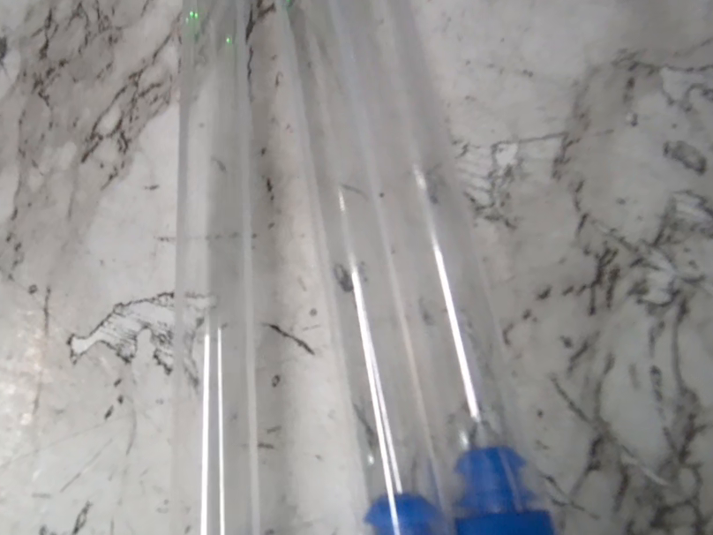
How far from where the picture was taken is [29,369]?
0.348 feet

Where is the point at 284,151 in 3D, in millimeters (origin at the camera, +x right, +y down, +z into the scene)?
(-17, -24, 134)

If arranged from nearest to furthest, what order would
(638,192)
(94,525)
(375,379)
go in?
(94,525) < (375,379) < (638,192)

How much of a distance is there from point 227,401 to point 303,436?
1.6 cm

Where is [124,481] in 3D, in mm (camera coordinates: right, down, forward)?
(-44, 38, 104)

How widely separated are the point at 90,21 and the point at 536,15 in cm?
10.6

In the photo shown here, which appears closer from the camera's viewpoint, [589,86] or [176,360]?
[176,360]

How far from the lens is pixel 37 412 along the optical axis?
0.104 metres

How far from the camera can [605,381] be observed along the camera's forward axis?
0.429 feet

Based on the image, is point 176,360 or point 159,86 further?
point 159,86

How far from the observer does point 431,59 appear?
0.492 feet

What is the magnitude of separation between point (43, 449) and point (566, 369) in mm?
103

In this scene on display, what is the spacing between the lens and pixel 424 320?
0.418ft

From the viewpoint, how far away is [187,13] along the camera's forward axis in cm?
14.2

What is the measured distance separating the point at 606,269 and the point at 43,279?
117 mm

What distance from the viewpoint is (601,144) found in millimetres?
150

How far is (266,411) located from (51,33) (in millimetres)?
98

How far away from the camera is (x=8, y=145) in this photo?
0.398 ft

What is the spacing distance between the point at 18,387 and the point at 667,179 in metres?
0.142

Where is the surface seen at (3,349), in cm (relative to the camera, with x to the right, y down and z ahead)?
(-7.1, 1.5, 10.6)

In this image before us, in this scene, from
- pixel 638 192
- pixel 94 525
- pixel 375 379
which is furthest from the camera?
pixel 638 192

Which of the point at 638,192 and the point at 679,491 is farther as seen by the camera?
the point at 638,192

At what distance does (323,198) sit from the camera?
0.434ft
